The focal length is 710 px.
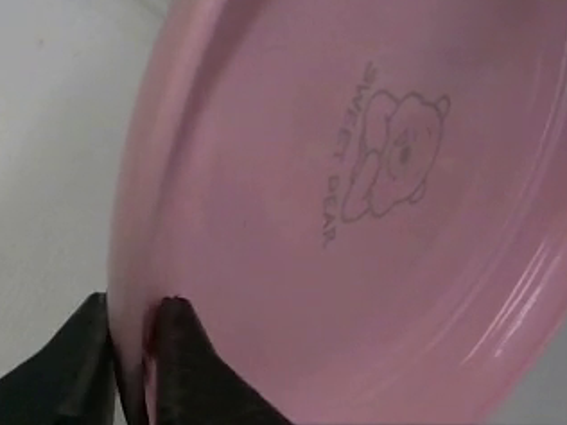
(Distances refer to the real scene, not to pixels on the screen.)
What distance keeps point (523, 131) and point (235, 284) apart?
0.374 ft

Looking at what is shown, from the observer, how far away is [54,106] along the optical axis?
1.282ft

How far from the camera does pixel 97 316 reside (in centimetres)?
12.4

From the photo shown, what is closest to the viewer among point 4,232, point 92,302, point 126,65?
point 92,302

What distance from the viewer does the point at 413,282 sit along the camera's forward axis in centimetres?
22.7

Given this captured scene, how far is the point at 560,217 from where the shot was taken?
0.822ft

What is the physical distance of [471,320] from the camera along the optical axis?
246mm

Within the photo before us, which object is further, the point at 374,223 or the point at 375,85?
the point at 374,223

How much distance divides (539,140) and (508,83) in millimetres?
30

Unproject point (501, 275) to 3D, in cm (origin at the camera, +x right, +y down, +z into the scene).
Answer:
(7.1, 2.1, 24.8)

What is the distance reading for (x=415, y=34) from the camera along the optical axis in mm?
179

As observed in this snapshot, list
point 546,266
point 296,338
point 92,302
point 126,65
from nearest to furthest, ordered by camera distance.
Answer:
point 92,302 → point 296,338 → point 546,266 → point 126,65

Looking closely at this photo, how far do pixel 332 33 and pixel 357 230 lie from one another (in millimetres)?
58

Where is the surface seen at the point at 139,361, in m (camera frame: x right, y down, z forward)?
(-0.026, 0.027, 0.126)

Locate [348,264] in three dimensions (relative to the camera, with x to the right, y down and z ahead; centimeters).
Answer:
(1.7, 1.4, 20.0)

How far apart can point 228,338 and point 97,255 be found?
237mm

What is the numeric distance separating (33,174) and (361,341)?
0.23 meters

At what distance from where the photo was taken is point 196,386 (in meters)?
0.09

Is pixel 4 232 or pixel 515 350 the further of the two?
pixel 4 232

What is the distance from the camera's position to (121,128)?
1.342 feet

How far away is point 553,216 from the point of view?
250 millimetres

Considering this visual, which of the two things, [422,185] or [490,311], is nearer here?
[422,185]
